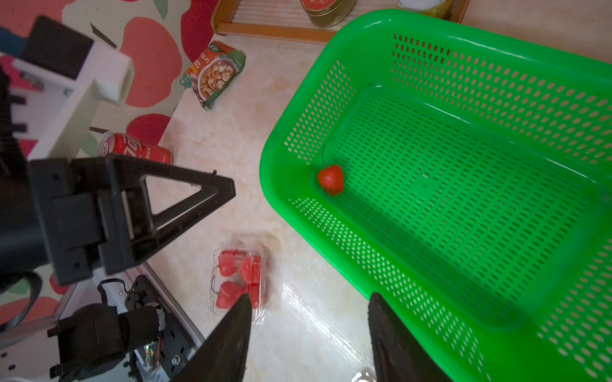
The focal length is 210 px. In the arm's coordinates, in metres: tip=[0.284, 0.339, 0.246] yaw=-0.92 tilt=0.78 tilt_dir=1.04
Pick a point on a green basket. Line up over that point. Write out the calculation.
Green basket: at (460, 120)
Going straight down, the gripper lands at: (354, 274)
Offset right in the picture ≈ 0.138 m
Offset up in the picture ≈ 0.181 m
Picture right, in the arm's axes = (cos(yaw), sin(yaw)) = (cos(-0.92), sin(-0.92)) = (0.606, -0.796)
Picture up, in the arm's axes = (-sin(yaw), cos(yaw)) = (0.796, 0.606)
Move = offset right * picture right + offset up * picture up = 0.138 * (0.606, -0.796) + 0.181 * (0.796, 0.606) = (0.228, 0.000) m
Target = tip + move = (0.284, 0.339) + (0.228, 0.000) = (0.512, 0.339) m
Distance to move = sqrt(0.228^2 + 0.000^2) = 0.228 m
Lined up to begin with (within 0.02 m)? 0.228 >= 0.02, so no
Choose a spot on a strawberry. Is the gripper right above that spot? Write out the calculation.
Strawberry: at (330, 177)
Going straight down, the gripper lands at: (354, 274)
Offset right in the picture ≈ -0.039 m
Offset up in the picture ≈ 0.117 m
Picture right, in the arm's axes = (cos(yaw), sin(yaw)) = (cos(-0.92), sin(-0.92)) = (0.606, -0.796)
Picture up, in the arm's axes = (-sin(yaw), cos(yaw)) = (0.796, 0.606)
Move = offset right * picture right + offset up * picture up = -0.039 * (0.606, -0.796) + 0.117 * (0.796, 0.606) = (0.069, 0.102) m
Target = tip + move = (0.284, 0.339) + (0.069, 0.102) = (0.353, 0.441) m
Distance to move = sqrt(0.069^2 + 0.102^2) = 0.123 m
Lined up (within 0.02 m)? 0.123 >= 0.02, so no
